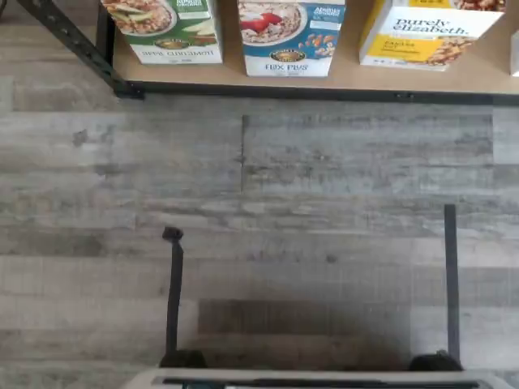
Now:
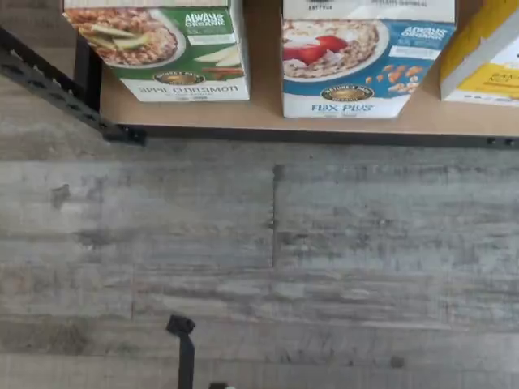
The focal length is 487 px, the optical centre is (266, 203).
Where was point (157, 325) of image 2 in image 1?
[155, 234]
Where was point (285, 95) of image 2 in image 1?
[245, 57]
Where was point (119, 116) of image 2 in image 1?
[126, 74]
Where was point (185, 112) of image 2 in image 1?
[175, 72]
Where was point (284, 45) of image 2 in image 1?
[241, 19]
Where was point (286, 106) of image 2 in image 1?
[248, 66]
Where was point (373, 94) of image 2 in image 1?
[305, 56]
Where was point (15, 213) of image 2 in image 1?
[46, 151]
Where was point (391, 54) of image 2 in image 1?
[311, 26]
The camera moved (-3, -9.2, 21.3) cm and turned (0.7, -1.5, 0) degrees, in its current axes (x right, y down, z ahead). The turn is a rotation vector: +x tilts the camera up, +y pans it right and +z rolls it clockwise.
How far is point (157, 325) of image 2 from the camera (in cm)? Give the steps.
Same point in image 1: (155, 234)
Lens distortion: small
With the camera's turn undone = (155, 234) rotated by (-0.7, 1.5, 0) degrees = (168, 240)
Disparity in y = 240 - 325 = -85 px
Pixels from centre = 240 - 203 = 37 px
Depth = (focal length * move down - pixels from centre * move ahead) / disparity = (487 * (-9.2) - 37 * 21.3) / (-85) = (-4480.4 - 788.1) / (-85) = -5268.5 / (-85) = 62.0 cm
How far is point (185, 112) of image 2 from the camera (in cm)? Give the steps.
Same point in image 1: (175, 72)
Lens distortion: small
With the camera's turn undone = (175, 72) rotated by (-0.7, 1.5, 0) degrees = (188, 79)
Disparity in y = 79 - 112 = -33 px
Pixels from centre = 79 - 203 = -124 px
Depth = (focal length * move down - pixels from centre * move ahead) / disparity = (487 * (-9.2) - (-124) * 21.3) / (-33) = (-4480.4 - (-2641.2)) / (-33) = -1839.2 / (-33) = 55.7 cm
